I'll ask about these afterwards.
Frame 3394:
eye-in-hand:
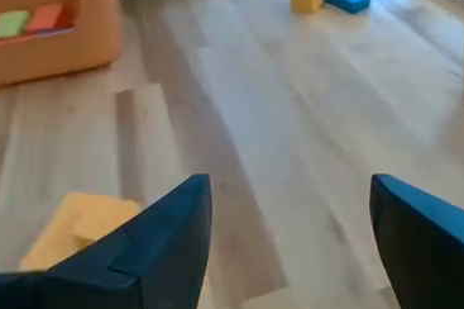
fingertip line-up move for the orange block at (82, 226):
left 11 centimeters / down 8 centimeters
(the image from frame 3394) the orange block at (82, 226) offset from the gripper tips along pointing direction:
10 centimeters
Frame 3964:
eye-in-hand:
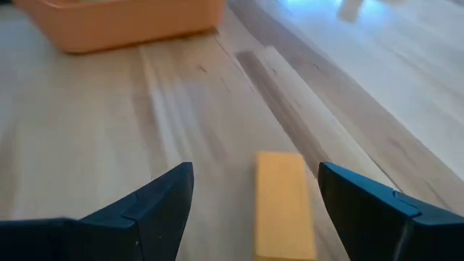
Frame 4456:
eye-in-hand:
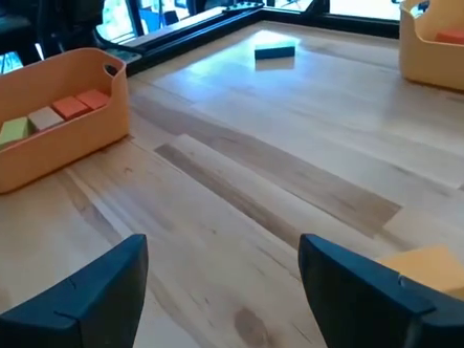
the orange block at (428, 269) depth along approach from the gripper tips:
6 centimeters
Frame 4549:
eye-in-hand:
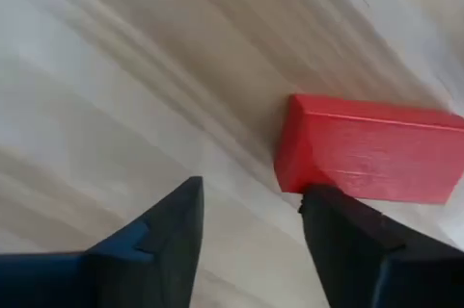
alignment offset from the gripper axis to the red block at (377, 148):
right 4 centimeters / up 2 centimeters
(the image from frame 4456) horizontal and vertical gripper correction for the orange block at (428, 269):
right 12 centimeters / down 5 centimeters
